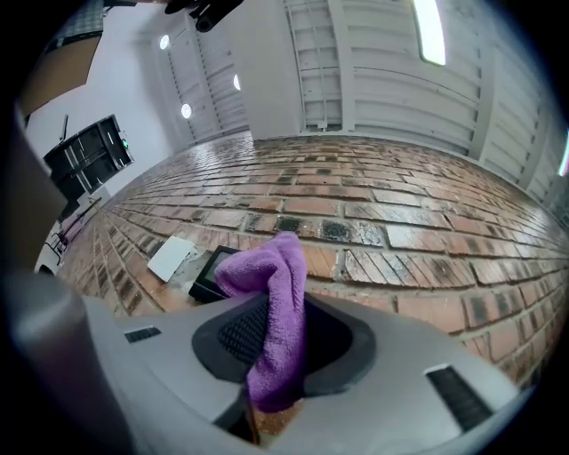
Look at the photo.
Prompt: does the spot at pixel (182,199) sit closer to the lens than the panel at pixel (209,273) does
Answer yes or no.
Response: no

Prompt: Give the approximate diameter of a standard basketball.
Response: About 24 cm

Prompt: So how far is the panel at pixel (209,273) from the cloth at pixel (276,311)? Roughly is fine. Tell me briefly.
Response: About 12 cm.

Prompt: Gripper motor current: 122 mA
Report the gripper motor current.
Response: 122 mA

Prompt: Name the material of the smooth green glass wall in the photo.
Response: It's not green glass; it's reddish-brown brick.

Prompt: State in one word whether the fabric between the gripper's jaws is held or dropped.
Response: Held

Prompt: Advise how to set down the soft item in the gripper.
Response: Lower it onto a clear, clean surface and open the jaws slowly so the fabric doesn't snag.

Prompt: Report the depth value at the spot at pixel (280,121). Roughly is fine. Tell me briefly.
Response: Roughly 83 cm from the viewpoint.

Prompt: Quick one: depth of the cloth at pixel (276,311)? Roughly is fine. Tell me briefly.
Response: 9 cm.

